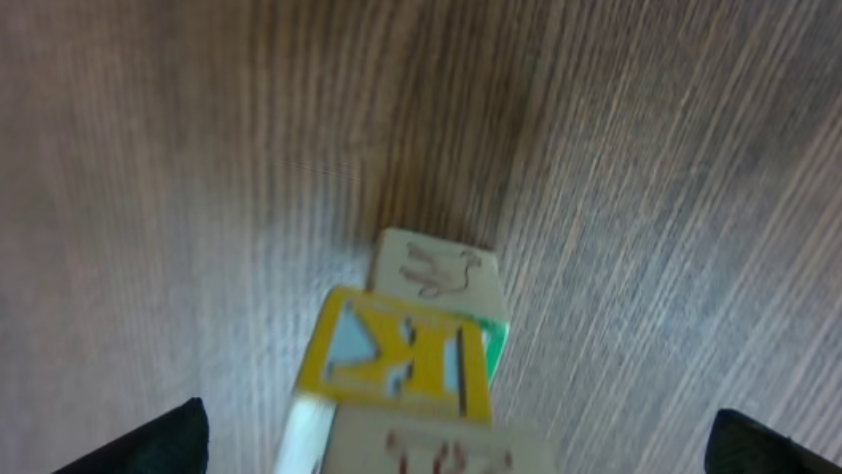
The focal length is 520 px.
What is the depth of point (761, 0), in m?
0.104
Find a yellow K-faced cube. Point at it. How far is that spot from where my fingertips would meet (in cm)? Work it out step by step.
Where the fingertips would meet: at (456, 433), depth: about 9.5 cm
Yellow K-faced cube: at (393, 353), depth: about 8.4 cm
Ahead = object depth - fingertip depth = 8.4 - 9.5 = -1.1 cm
Right of the fingertips: about -1.0 cm
Down from the fingertips: about -1.7 cm
Distance = sqrt(ahead^2 + right^2 + down^2) = sqrt((-1.1)^2 + (-1.0)^2 + (-1.7)^2) = 2.3 cm
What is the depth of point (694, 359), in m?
0.147
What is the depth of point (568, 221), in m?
0.126
